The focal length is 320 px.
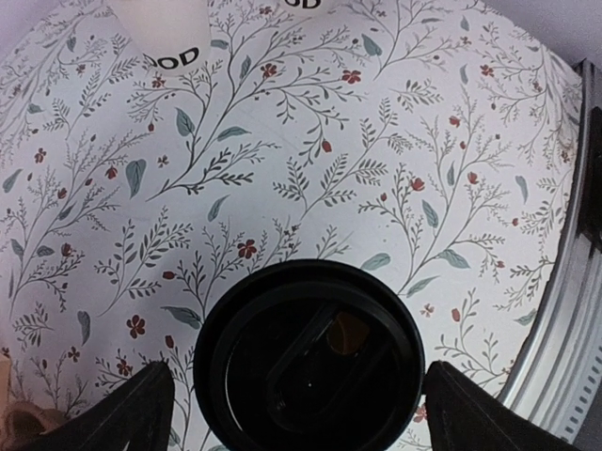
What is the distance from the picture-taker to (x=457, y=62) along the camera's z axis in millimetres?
284

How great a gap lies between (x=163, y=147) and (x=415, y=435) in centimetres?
30.8

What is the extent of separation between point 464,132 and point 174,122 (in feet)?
0.852

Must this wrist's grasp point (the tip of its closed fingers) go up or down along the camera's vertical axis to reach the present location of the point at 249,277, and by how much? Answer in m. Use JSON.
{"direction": "up", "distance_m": 0.031}

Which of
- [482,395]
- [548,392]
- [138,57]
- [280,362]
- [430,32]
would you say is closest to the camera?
[482,395]

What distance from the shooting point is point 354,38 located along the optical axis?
28.4 centimetres

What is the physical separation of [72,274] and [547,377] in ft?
1.395

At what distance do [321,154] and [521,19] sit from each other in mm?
385

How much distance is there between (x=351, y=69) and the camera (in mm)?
273

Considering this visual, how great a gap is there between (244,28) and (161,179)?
17.7 centimetres

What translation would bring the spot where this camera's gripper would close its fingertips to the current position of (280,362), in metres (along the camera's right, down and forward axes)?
(-0.006, -0.003, 0.009)

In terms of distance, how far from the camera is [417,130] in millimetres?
259

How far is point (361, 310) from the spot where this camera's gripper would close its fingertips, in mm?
33

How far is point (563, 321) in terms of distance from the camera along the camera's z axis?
0.219 meters

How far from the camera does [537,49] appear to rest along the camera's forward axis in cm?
30.6

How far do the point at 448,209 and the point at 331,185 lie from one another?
9.8cm

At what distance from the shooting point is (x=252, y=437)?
0.311 feet

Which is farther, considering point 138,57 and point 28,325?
point 138,57

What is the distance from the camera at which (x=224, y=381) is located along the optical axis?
10.0 centimetres

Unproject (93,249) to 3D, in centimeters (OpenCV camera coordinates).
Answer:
(-16.7, 2.3, 22.4)

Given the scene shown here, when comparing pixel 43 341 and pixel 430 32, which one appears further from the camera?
pixel 430 32

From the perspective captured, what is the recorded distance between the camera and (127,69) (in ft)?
0.882

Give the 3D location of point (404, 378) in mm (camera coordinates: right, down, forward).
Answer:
(40, 59, 105)

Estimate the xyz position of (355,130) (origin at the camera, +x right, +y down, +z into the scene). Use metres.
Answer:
(0.047, -0.075, 0.257)

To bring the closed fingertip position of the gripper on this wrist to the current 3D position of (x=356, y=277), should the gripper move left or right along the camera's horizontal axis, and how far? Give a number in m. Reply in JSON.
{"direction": "right", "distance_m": 0.021}

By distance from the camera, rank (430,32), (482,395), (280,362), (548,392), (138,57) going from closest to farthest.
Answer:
(482,395) < (280,362) < (548,392) < (138,57) < (430,32)

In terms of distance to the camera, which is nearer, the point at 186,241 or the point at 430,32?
the point at 186,241
